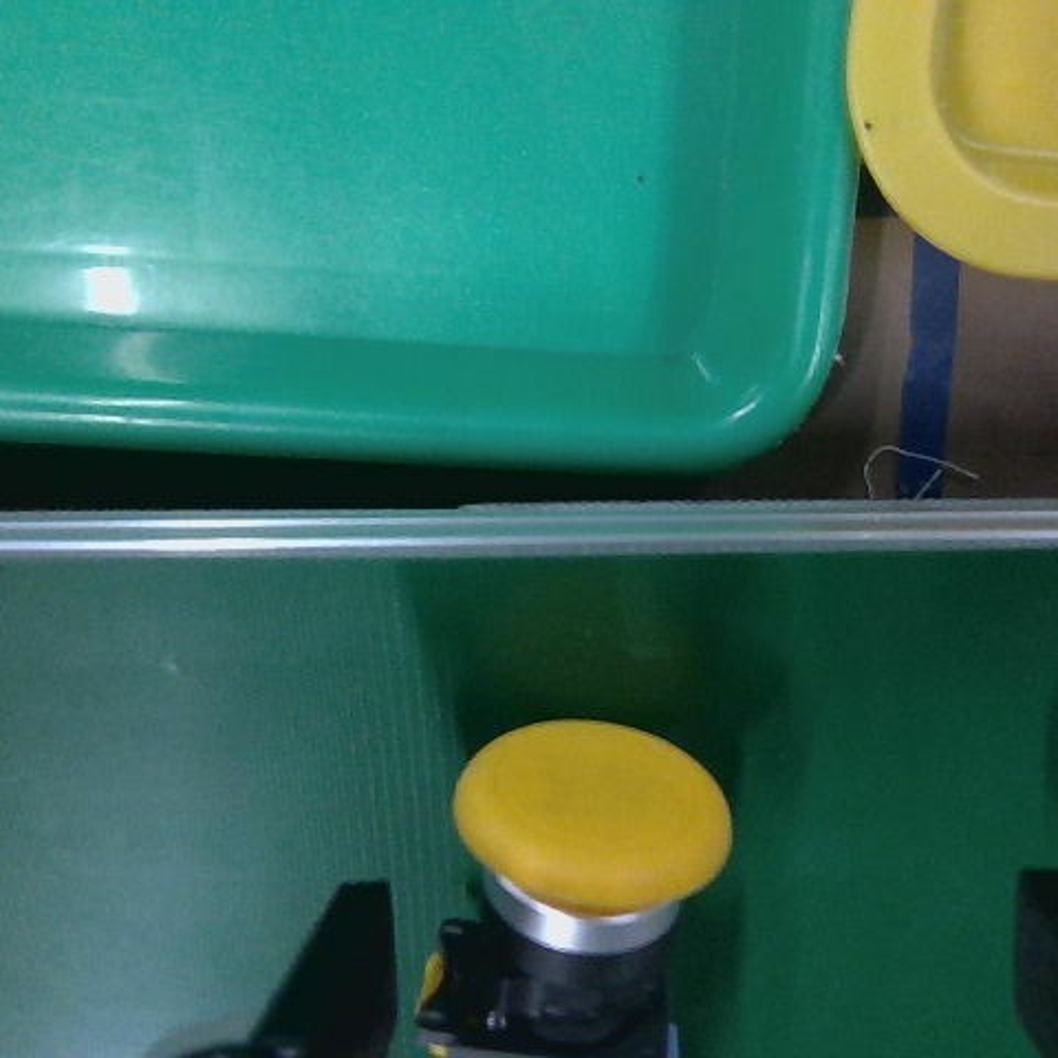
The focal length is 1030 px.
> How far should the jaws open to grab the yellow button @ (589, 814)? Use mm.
about 37 millimetres
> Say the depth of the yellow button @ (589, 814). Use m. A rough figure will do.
about 0.14 metres
